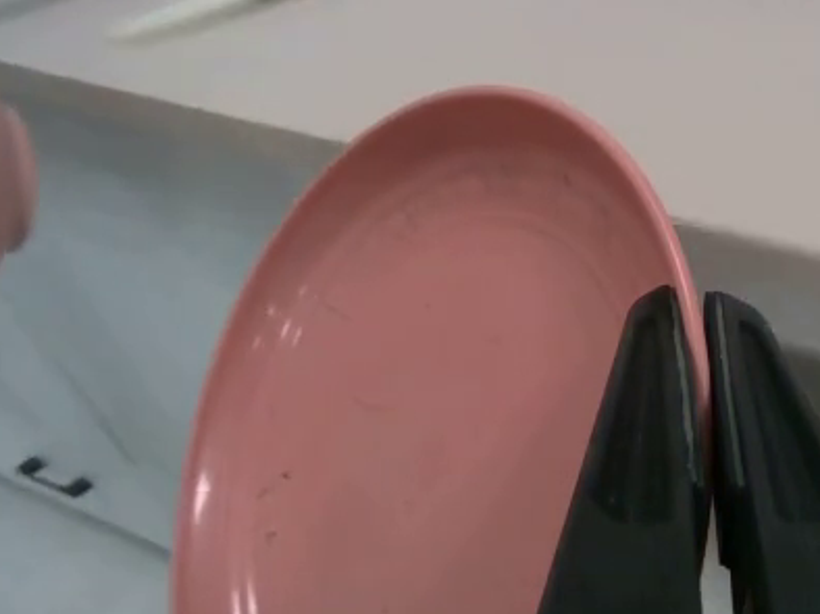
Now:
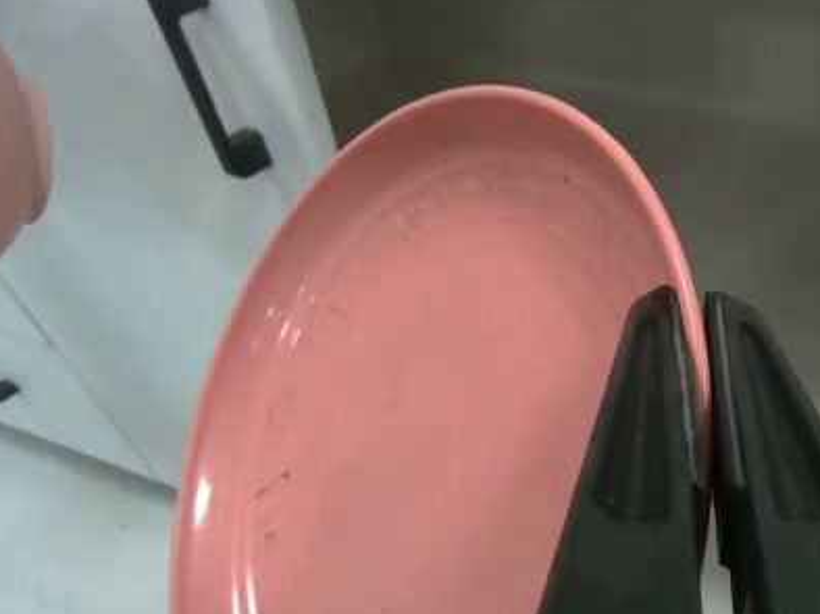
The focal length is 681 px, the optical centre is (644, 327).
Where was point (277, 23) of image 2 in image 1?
hidden
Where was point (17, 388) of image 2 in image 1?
[96, 492]
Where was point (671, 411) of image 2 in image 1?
on the gripper
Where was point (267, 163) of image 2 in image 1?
hidden
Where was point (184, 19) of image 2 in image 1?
hidden
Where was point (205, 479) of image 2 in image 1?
moved
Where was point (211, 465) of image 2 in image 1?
moved
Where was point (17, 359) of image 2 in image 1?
[102, 473]
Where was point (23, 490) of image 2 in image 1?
[87, 569]
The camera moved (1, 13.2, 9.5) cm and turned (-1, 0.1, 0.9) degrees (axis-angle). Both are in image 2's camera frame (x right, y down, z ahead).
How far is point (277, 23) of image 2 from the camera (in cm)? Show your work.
Match in image 1: hidden, so can't triangulate
Depth ≈ 33.3 cm
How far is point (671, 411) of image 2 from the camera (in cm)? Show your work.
Match in image 1: it moves with the camera, so can't triangulate
Depth ≈ 10.2 cm
